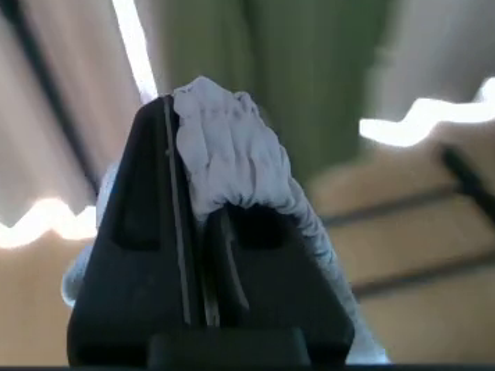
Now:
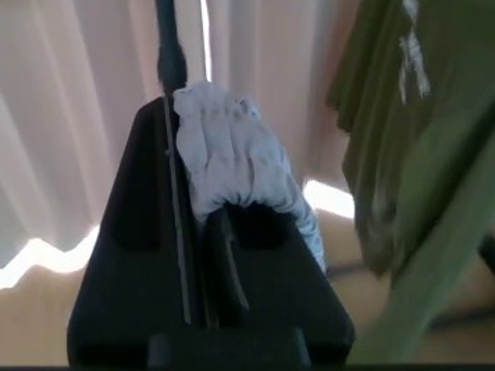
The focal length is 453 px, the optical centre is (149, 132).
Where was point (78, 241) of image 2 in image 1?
[21, 215]
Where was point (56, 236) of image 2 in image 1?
out of view
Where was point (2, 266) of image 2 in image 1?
out of view
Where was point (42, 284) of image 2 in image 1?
out of view
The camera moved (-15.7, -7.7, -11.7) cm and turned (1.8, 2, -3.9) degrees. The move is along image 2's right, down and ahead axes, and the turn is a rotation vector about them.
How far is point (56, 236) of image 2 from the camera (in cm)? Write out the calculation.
In image 1: out of view, so can't triangulate
Depth by eye ≈ 107.4 cm
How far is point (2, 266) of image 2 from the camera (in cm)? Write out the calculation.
In image 1: out of view, so can't triangulate
Depth by eye ≈ 114.9 cm
